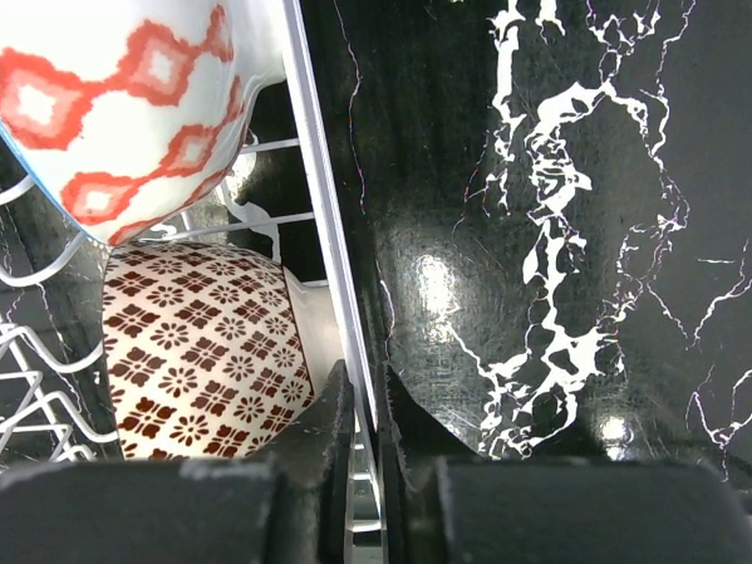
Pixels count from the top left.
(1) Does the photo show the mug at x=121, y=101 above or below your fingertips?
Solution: Above.
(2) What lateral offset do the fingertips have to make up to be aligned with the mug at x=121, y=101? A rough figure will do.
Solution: 5 centimetres to the left.
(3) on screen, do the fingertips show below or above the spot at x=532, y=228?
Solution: Below.
